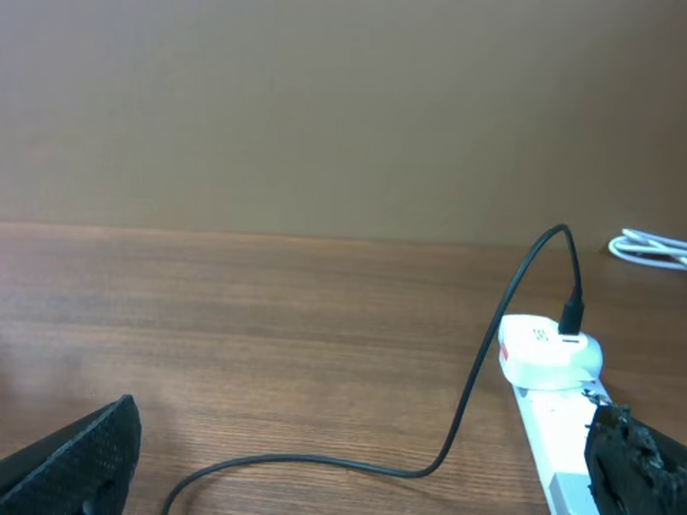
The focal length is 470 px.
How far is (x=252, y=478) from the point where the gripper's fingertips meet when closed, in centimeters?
23.8

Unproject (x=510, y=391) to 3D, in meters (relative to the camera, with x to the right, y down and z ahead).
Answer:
(0.136, 0.109, 0.371)

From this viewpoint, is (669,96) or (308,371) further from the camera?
(669,96)

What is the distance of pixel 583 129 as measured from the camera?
0.555m

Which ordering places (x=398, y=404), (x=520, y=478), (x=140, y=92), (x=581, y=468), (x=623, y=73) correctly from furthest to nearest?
(x=140, y=92)
(x=623, y=73)
(x=398, y=404)
(x=520, y=478)
(x=581, y=468)

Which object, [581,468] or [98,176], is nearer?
[581,468]

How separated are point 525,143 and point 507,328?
0.305m

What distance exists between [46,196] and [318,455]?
1.866ft

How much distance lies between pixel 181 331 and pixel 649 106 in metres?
0.584

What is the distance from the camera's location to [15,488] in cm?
6.4

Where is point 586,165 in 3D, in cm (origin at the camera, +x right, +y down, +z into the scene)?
(30.9, -11.7, 57.4)

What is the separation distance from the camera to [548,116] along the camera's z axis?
55.2cm

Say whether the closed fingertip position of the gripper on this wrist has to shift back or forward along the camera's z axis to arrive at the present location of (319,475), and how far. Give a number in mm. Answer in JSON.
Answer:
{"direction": "forward", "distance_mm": 205}

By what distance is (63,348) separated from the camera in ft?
1.375

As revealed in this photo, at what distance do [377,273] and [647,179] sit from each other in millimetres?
371

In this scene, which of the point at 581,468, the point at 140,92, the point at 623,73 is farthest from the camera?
the point at 140,92

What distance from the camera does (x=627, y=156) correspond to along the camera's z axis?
564mm

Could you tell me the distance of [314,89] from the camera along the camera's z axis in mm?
563

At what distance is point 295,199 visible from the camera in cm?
62.9

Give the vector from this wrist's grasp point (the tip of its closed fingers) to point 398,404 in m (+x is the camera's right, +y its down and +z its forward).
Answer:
(0.039, 0.079, 0.263)

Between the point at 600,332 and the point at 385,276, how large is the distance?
23.2 centimetres

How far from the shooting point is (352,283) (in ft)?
1.736

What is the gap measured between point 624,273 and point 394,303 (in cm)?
30.6

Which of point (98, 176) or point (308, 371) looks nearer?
point (308, 371)

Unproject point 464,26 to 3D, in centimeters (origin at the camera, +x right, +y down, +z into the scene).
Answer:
(13.7, -26.1, 51.6)

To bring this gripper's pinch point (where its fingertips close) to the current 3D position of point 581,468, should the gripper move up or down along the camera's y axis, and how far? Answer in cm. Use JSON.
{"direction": "down", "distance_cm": 9.4}

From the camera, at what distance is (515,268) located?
1.866 feet
